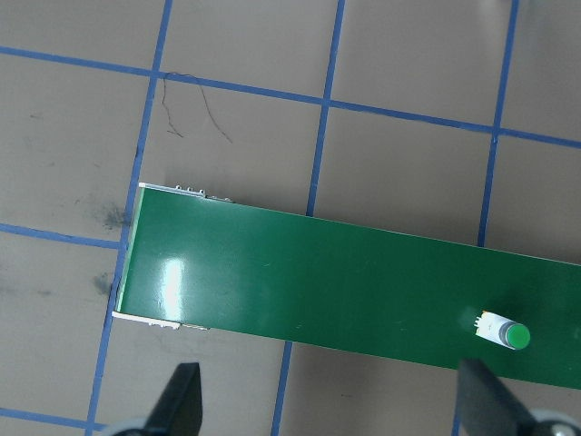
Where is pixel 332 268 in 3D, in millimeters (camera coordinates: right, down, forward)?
(44, 63, 503)

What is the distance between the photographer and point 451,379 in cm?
56.6

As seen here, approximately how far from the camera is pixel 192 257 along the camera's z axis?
498 millimetres

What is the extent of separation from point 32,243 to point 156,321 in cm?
21.8

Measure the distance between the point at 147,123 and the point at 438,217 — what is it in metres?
0.421

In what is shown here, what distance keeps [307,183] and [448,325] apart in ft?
0.832

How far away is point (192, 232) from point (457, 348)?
0.346 m

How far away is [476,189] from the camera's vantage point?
587mm

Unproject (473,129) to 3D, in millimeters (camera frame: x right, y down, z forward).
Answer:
(251, -122, 593)

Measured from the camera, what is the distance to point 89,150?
0.571 metres

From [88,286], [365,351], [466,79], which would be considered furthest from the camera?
[466,79]

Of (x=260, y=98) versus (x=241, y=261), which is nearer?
(x=241, y=261)

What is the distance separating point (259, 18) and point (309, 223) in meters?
0.308

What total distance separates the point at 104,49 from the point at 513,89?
1.898 feet

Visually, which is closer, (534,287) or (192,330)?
(534,287)

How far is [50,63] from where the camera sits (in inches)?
22.72

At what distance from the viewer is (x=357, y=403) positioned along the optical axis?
55.9 cm

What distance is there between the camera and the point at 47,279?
557 mm

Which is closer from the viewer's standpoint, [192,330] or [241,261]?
[241,261]

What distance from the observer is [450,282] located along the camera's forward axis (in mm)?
507

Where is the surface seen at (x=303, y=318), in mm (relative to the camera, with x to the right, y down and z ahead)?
(9, 122, 497)

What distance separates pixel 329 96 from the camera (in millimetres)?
588

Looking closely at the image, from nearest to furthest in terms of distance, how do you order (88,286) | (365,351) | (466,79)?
(365,351)
(88,286)
(466,79)
